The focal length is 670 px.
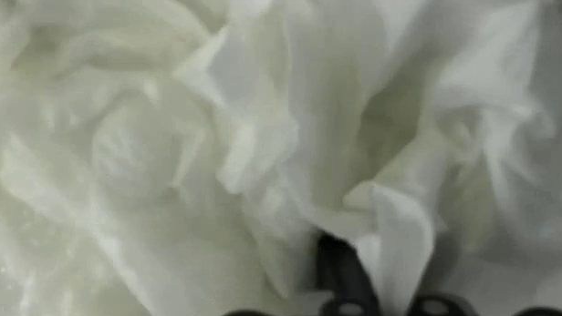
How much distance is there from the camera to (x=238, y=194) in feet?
0.488

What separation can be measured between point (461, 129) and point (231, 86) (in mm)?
50

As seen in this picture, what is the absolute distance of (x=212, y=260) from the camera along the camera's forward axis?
0.501ft

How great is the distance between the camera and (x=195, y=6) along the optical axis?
0.145 metres

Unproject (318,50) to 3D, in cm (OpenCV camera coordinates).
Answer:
(0.8, -2.2, 14.3)

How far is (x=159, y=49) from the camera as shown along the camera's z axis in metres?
0.147

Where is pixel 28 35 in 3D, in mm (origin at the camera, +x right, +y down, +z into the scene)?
(-54, -26, 142)

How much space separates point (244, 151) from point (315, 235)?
0.025m

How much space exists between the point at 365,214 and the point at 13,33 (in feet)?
0.277

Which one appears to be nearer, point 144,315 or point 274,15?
point 274,15

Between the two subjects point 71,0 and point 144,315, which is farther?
point 144,315

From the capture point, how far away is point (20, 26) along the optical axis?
141 mm

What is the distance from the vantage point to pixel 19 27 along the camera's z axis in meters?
0.141

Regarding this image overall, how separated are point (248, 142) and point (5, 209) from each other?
2.32 inches

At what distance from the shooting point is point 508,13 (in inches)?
5.83

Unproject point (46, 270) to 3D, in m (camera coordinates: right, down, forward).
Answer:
(-0.057, 0.027, 0.156)

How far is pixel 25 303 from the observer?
0.160 metres

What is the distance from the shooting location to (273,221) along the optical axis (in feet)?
0.482

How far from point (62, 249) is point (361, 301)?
0.072 meters

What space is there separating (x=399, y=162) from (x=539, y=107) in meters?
0.032
